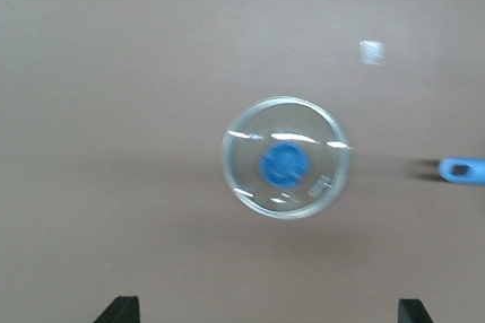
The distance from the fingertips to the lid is 394 millimetres.
